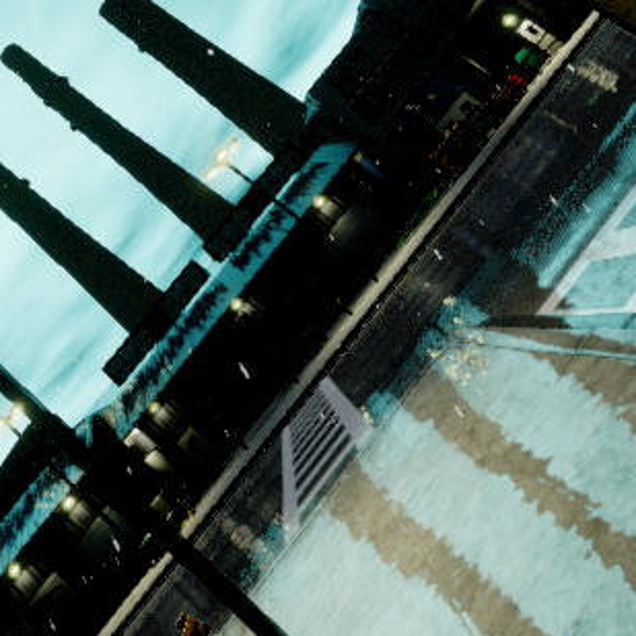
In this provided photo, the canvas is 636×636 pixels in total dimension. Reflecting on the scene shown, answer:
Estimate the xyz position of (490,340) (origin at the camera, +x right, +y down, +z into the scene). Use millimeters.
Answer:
(2360, 218, 10114)

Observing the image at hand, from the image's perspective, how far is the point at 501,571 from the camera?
19.2 feet

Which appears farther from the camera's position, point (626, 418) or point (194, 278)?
point (194, 278)

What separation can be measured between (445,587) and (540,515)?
3.76 feet

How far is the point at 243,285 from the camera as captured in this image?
41.7 meters

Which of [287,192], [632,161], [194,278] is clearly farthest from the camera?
[194,278]

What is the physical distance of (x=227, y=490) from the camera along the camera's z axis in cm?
2760

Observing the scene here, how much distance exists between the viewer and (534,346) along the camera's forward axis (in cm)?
844

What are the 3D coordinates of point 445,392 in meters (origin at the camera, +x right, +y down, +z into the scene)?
(1.76, 0.97, 10.43)

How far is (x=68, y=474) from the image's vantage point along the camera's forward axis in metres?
36.5

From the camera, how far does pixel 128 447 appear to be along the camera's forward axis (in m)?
41.2

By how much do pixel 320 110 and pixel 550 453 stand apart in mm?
38899

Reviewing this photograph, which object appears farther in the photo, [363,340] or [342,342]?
[342,342]

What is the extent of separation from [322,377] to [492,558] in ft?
70.6

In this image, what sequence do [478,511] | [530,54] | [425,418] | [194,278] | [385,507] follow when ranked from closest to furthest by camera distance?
1. [478,511]
2. [385,507]
3. [425,418]
4. [530,54]
5. [194,278]

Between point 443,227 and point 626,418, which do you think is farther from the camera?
point 443,227

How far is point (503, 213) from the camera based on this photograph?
59.4 ft

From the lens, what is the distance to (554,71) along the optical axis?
28770mm

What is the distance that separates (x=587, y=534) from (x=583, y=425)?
4.14 ft

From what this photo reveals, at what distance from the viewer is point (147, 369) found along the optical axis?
150 feet

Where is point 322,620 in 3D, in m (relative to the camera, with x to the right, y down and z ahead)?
(-0.05, 3.39, 8.49)

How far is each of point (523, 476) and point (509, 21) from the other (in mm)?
34672

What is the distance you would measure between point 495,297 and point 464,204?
578 inches
